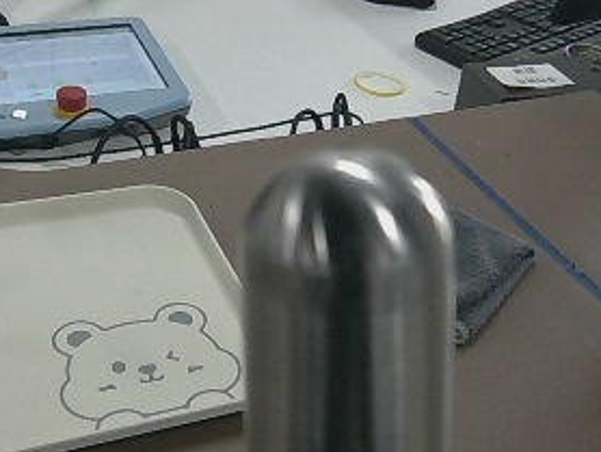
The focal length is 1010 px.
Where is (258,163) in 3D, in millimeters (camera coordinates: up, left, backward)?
(49, 33, -774)

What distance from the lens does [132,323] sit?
60.3cm

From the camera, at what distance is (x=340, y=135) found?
82.7 centimetres

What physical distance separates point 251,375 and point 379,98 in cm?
102.3

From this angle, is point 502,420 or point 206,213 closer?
point 502,420

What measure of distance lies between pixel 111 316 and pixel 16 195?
0.488 ft

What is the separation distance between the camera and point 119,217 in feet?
2.272

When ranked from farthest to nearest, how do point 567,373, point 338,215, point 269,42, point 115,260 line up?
point 269,42
point 115,260
point 567,373
point 338,215

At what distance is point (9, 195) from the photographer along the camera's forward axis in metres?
0.701

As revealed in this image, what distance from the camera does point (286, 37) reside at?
1.234m

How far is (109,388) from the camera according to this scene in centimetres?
55.7

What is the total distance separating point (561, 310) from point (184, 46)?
657mm

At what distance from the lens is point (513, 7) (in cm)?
135.2

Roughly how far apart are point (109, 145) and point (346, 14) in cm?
48.6

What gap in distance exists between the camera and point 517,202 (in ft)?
2.520

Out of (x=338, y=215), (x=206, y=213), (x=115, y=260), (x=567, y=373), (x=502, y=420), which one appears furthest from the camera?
(x=206, y=213)

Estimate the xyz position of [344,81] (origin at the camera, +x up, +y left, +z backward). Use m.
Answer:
(0.166, -0.051, -1.146)

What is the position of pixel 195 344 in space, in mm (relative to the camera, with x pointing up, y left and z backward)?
(-70, 62, -594)

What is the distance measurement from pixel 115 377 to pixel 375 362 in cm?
48.1

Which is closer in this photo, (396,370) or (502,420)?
(396,370)

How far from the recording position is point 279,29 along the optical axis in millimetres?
1250

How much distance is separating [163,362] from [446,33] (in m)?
0.788

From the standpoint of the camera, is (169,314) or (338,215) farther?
(169,314)
